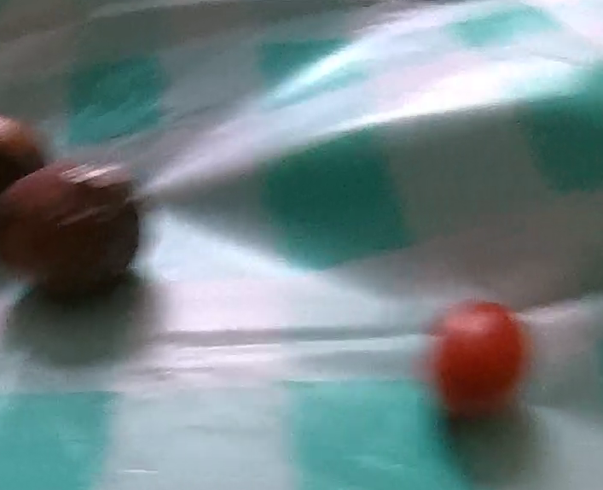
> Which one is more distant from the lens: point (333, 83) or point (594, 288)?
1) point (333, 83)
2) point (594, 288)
1
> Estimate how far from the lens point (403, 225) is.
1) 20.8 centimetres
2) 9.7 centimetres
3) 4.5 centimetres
1
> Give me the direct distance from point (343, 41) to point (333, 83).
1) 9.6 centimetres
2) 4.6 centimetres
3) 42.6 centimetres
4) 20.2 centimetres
2
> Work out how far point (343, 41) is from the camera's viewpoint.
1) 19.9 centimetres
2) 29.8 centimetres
2
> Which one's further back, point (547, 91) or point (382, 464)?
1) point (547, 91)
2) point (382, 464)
1
